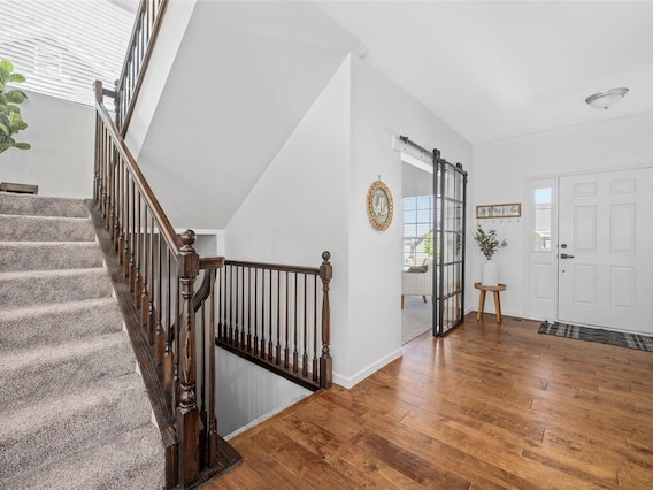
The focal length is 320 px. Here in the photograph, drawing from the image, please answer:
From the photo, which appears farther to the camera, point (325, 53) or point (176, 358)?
point (325, 53)

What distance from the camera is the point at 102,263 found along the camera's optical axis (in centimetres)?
228

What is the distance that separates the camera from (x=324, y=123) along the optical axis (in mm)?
2713

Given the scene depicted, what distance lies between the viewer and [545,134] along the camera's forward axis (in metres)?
4.63

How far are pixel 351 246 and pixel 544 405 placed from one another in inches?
71.0

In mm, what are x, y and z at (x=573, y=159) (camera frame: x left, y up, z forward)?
(-3364, 1173, 4449)

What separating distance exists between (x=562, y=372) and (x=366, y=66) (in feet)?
10.6

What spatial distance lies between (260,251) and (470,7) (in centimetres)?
265

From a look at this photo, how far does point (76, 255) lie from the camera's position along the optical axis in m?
2.20

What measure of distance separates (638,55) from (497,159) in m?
2.25

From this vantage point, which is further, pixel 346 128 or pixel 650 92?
pixel 650 92

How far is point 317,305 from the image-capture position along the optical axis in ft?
9.21

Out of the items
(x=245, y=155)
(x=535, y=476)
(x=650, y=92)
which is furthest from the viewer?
(x=650, y=92)

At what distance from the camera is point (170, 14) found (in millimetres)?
2078

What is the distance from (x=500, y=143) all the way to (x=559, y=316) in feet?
8.80

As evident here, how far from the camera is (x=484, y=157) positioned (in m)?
5.15

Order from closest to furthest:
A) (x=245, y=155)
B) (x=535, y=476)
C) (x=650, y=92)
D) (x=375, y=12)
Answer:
(x=535, y=476), (x=375, y=12), (x=245, y=155), (x=650, y=92)

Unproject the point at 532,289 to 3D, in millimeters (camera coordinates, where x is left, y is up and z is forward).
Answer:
(-3031, -650, 4775)

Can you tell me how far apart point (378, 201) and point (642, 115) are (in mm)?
3736

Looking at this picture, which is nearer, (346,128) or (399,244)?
(346,128)

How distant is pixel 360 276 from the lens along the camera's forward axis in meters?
2.71

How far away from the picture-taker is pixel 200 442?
1.66m

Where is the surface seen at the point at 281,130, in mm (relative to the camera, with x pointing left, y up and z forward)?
(415, 1035, 2859)
